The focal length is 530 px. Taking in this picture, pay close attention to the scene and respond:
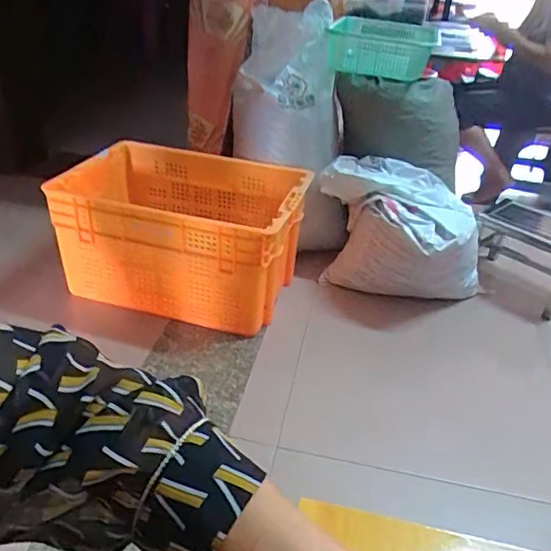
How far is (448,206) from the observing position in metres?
1.461

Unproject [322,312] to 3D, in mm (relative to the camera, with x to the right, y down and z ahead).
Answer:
(142, 112, 1599)

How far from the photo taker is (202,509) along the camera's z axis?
0.271m

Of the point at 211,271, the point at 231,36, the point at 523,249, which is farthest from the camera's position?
the point at 523,249

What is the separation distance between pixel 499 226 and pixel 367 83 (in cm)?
62.6

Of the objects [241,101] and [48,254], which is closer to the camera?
[241,101]

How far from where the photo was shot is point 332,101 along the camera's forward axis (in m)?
1.404

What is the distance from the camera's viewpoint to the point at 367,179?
4.747ft

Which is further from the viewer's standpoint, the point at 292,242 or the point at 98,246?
the point at 292,242

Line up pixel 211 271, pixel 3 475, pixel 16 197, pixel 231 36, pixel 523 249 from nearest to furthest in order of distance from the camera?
1. pixel 3 475
2. pixel 211 271
3. pixel 231 36
4. pixel 523 249
5. pixel 16 197

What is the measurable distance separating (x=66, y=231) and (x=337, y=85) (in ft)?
2.726

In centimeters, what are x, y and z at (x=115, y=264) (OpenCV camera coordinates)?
(-39.6, -2.8, 131.1)

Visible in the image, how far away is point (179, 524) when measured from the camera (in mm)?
273

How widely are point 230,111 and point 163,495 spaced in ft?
4.379

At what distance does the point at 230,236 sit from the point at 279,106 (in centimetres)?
43.6

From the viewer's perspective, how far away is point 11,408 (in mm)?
263

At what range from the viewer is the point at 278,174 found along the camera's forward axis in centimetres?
144.5

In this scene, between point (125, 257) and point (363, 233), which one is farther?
point (363, 233)

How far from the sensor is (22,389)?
0.270 metres

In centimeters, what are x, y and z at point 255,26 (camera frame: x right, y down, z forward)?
(-5.2, -63.8, 135.5)

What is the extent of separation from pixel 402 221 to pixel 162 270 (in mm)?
617

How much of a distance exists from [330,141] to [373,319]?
522 millimetres

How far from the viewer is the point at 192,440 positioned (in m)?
0.290
